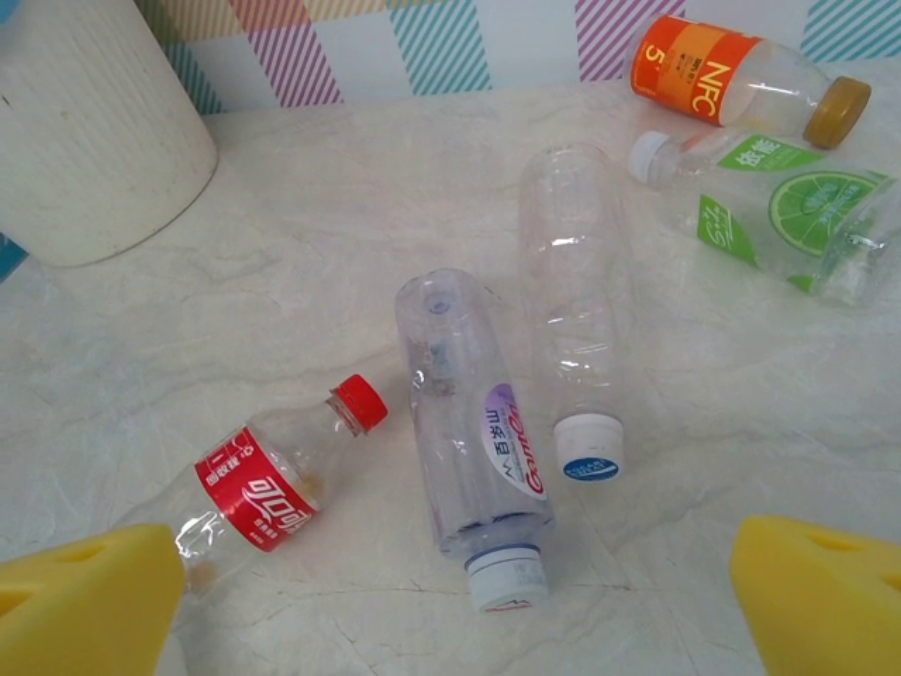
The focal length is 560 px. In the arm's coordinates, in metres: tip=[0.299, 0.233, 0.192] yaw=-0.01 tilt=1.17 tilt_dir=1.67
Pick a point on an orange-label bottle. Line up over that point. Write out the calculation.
Orange-label bottle: pixel (686, 62)
Going straight down, the gripper lands: below the picture
Gap right in the picture ≈ 0.144 m
Gap up in the picture ≈ 0.366 m
Picture right, in the arm's axes = (cos(yaw), sin(yaw)) = (cos(-0.01), sin(-0.01)) = (1.000, -0.010)
Picture up, in the arm's axes = (-sin(yaw), cos(yaw)) = (0.010, 1.000)
Move = gap right × picture right + gap up × picture up = 0.144 × (1.000, -0.010) + 0.366 × (0.010, 1.000) = (0.148, 0.365) m
Goal = tip + move = (0.299, 0.233) + (0.148, 0.365) = (0.447, 0.598) m
Length of the move = √(0.148² + 0.365²) = 0.394 m
Already lined up (within 0.02 m)? 0.394 ≥ 0.02, so no
